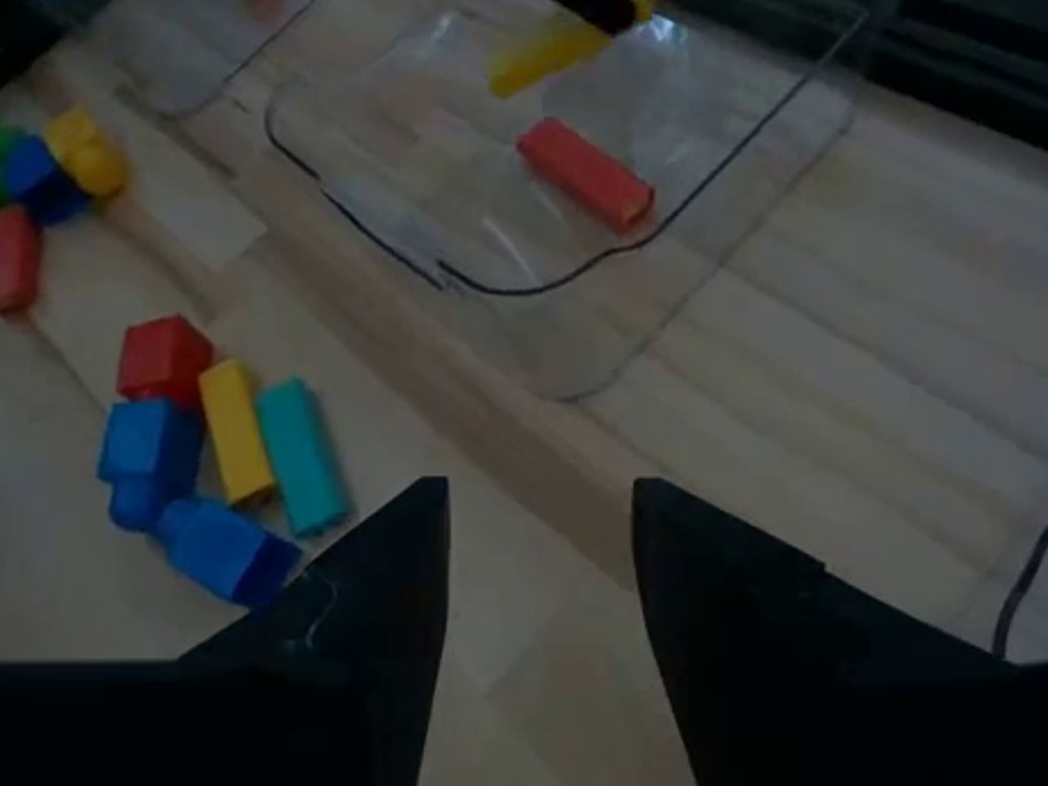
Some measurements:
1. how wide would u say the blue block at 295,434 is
2.9 cm.
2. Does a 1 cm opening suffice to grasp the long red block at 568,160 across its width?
No.
